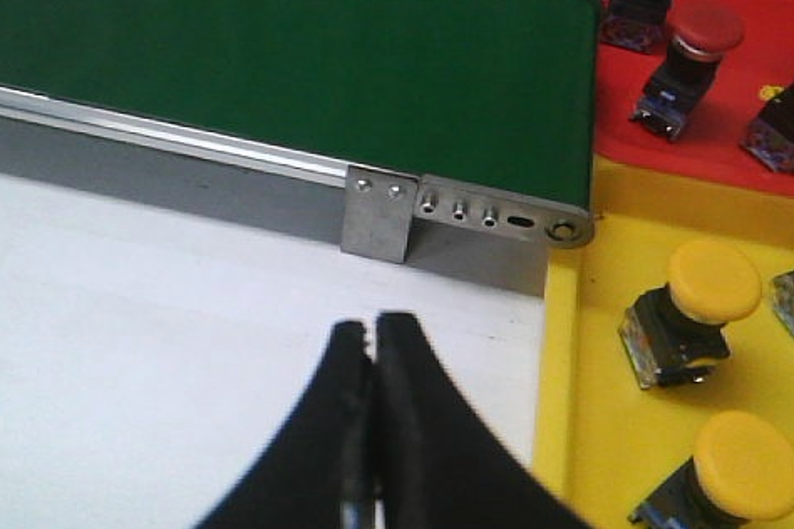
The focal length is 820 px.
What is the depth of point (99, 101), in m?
0.383
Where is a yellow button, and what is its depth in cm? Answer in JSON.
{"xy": [749, 469], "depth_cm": 28.8}
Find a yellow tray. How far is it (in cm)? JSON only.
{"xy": [612, 436], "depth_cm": 36.9}
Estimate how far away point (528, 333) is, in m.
0.401
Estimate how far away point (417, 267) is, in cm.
42.2
